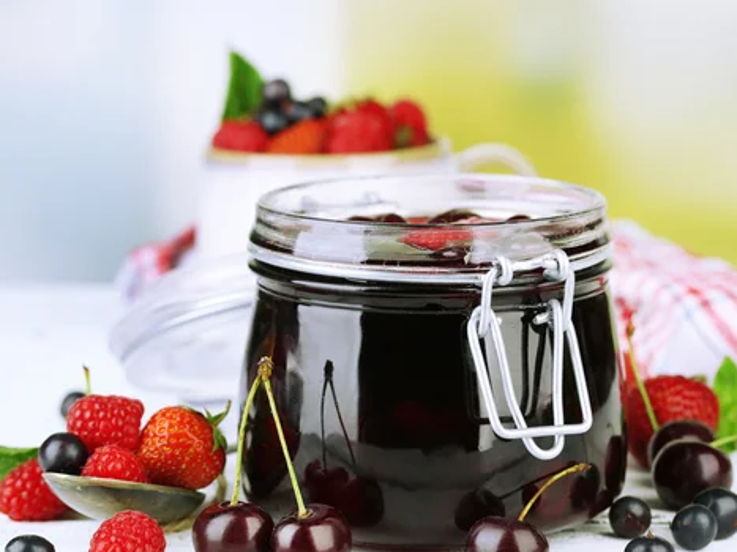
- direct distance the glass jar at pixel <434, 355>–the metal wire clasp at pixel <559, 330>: 0.035 metres
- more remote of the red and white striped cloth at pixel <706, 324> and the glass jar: the red and white striped cloth
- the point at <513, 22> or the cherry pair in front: the cherry pair
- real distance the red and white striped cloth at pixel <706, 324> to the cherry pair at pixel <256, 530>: 0.266 metres
